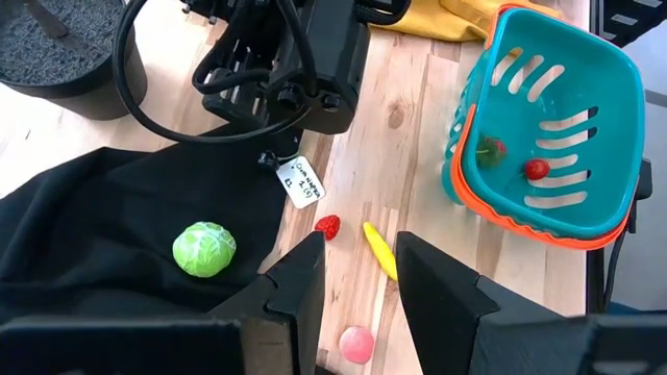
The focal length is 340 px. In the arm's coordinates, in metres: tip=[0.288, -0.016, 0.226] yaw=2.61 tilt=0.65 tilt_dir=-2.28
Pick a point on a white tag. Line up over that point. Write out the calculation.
White tag: at (303, 179)
Going straight down, the gripper lands at: (315, 276)
Error right in the image ≈ -0.014 m
Error up in the image ≈ 0.101 m
Image right, in the arm's axes = (cos(yaw), sin(yaw)) = (cos(2.61), sin(2.61)) = (-0.862, 0.507)
Image up, in the arm's axes = (-sin(yaw), cos(yaw)) = (-0.507, -0.862)
Move = error right × image right + error up × image up = -0.014 × (-0.862, 0.507) + 0.101 × (-0.507, -0.862) = (-0.039, -0.094) m
Target = tip + move = (0.288, -0.016) + (-0.039, -0.094) = (0.249, -0.110) m
Distance to move = √((-0.039)² + (-0.094)²) = 0.102 m
Lined up already (within 0.02 m)? 0.102 ≥ 0.02, so no
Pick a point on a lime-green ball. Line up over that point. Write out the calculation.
Lime-green ball: at (204, 249)
Going straight down, the gripper lands at: (315, 276)
Error right in the image ≈ -0.098 m
Error up in the image ≈ 0.021 m
Image right, in the arm's axes = (cos(yaw), sin(yaw)) = (cos(2.61), sin(2.61)) = (-0.862, 0.507)
Image up, in the arm's axes = (-sin(yaw), cos(yaw)) = (-0.507, -0.862)
Move = error right × image right + error up × image up = -0.098 × (-0.862, 0.507) + 0.021 × (-0.507, -0.862) = (0.074, -0.068) m
Target = tip + move = (0.288, -0.016) + (0.074, -0.068) = (0.362, -0.084) m
Distance to move = √(0.074² + (-0.068)²) = 0.100 m
Lined up already (within 0.02 m)? 0.100 ≥ 0.02, so no
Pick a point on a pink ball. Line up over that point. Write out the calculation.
Pink ball: at (356, 344)
Going straight down, the gripper lands at: (315, 276)
Error right in the image ≈ 0.039 m
Error up in the image ≈ -0.062 m
Image right, in the arm's axes = (cos(yaw), sin(yaw)) = (cos(2.61), sin(2.61)) = (-0.862, 0.507)
Image up, in the arm's axes = (-sin(yaw), cos(yaw)) = (-0.507, -0.862)
Move = error right × image right + error up × image up = 0.039 × (-0.862, 0.507) + (-0.062) × (-0.507, -0.862) = (-0.002, 0.073) m
Target = tip + move = (0.288, -0.016) + (-0.002, 0.073) = (0.286, 0.057) m
Distance to move = √((-0.002)² + 0.073²) = 0.073 m
Lined up already (within 0.02 m)? 0.073 ≥ 0.02, so no
